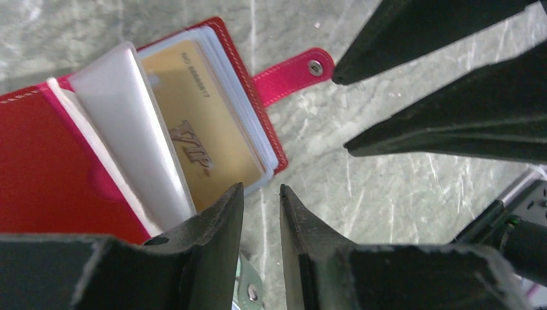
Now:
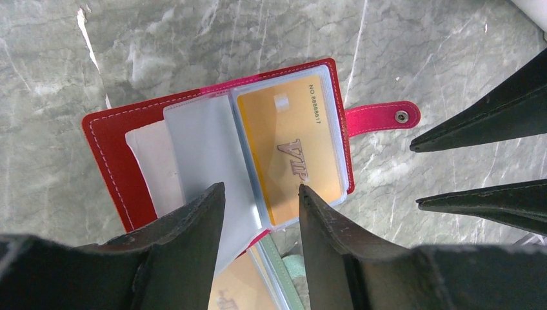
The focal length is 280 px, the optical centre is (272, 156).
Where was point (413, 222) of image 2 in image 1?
[378, 185]
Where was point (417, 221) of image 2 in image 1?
[382, 183]
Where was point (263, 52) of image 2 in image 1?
[125, 27]
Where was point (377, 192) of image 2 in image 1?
[322, 161]
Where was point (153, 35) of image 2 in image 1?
out of view
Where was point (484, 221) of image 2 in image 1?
[467, 166]
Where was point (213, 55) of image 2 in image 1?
[56, 43]
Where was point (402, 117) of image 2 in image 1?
[315, 69]
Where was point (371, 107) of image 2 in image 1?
[282, 65]
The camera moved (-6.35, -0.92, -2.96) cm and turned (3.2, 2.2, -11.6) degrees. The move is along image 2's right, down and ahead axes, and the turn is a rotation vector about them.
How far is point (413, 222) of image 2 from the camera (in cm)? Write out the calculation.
In image 1: (378, 185)
Lens distortion: small
Corrected for the turn = (378, 185) rotated by (-3.2, -2.2, 11.6) degrees = (357, 220)
Shift in x = 357 − 413 = -56 px
Pixels from centre = 357 − 272 = 85 px
Depth = (focal length × move right − pixels from centre × move ahead) ÷ shift = (280 × (-6.35) − 85 × (-2.96)) ÷ (-56) = (-1778 − (-251.6)) ÷ (-56) = -1526.4 ÷ (-56) = 27.3 cm
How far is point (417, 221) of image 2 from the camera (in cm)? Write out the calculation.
In image 1: (382, 183)
Lens distortion: small
Corrected for the turn = (382, 183) rotated by (-3.2, -2.2, 11.6) degrees = (362, 219)
Shift in x = 362 − 417 = -55 px
Pixels from centre = 362 − 272 = 90 px
Depth = (focal length × move right − pixels from centre × move ahead) ÷ shift = (280 × (-6.35) − 90 × (-2.96)) ÷ (-55) = (-1778 − (-266.4)) ÷ (-55) = -1511.6 ÷ (-55) = 27.5 cm
